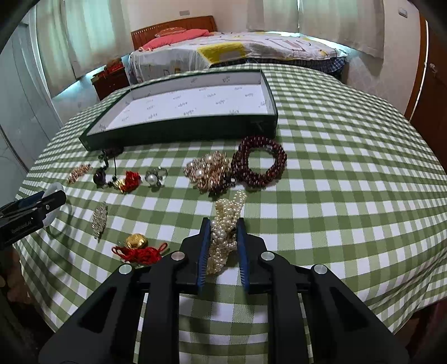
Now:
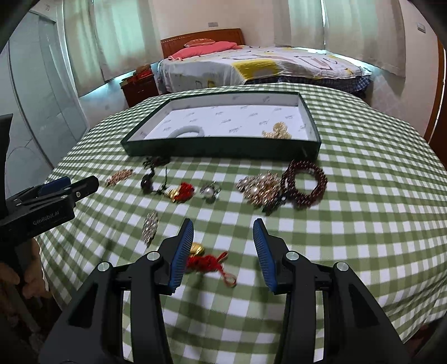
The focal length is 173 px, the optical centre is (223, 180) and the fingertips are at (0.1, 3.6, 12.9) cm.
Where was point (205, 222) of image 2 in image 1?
[150, 211]
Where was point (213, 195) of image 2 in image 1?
[157, 182]
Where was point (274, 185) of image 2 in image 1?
[223, 166]
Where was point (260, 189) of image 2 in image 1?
[206, 171]
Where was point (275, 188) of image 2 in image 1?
[223, 169]
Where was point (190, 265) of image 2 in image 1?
[132, 259]
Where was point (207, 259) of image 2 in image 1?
[147, 251]
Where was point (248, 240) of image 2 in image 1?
[192, 229]
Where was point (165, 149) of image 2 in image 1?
[120, 139]
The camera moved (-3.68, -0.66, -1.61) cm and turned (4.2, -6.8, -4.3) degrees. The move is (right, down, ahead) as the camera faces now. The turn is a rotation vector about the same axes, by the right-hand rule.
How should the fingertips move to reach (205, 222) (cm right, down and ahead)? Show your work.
Match in image 1: (150, 211)
Lens distortion: too large to triangulate
Depth ≈ 17.7 cm
Right of the camera = (x − centre x) × depth / focal length = (205 − 223) × 17.7 / 173 = -1.8 cm
Down from the camera = (y − centre y) × depth / focal length = (222 − 180) × 17.7 / 173 = 4.3 cm
Offset = (right, down, depth) − fingertips = (-1.8, 4.3, 17.7) − (0.1, 3.6, 12.9) = (-1.9, 0.7, 4.8) cm
Between the fingers? no
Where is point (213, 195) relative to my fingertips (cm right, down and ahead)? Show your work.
Match in image 1: (157, 182)
Lens distortion: too large to triangulate
Depth ≈ 19.3 cm
Right of the camera = (x − centre x) × depth / focal length = (213 − 223) × 19.3 / 173 = -1.1 cm
Down from the camera = (y − centre y) × depth / focal length = (195 − 180) × 19.3 / 173 = 1.7 cm
Offset = (right, down, depth) − fingertips = (-1.1, 1.7, 19.3) − (0.1, 3.6, 12.9) = (-1.2, -1.9, 6.4) cm
Between the fingers? no
